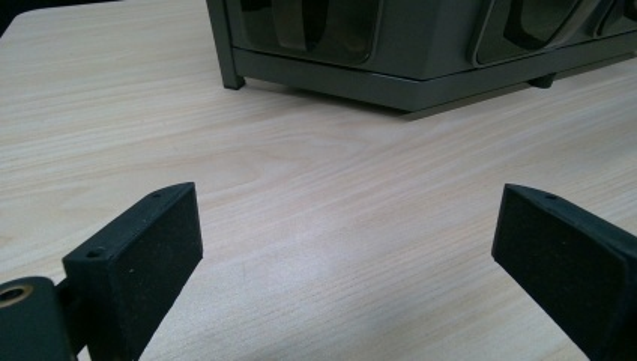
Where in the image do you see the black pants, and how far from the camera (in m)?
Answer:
No black pants in this image
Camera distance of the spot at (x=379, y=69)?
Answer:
0.174 metres
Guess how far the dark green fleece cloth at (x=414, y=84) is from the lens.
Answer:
Can't see any dark green fleece cloth
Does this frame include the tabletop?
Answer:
Yes
